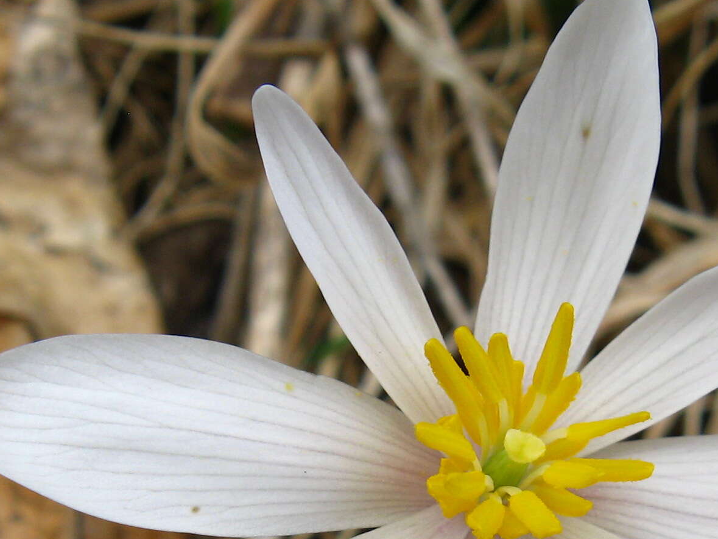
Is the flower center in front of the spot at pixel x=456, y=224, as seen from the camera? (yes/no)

Yes.

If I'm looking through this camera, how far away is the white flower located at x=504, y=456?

6.4cm from the camera.

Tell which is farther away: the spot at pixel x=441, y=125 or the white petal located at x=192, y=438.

That's the spot at pixel x=441, y=125.

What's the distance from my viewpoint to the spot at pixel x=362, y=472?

Close to 6.2cm.

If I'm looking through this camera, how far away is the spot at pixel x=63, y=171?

I'd estimate 8.8cm.

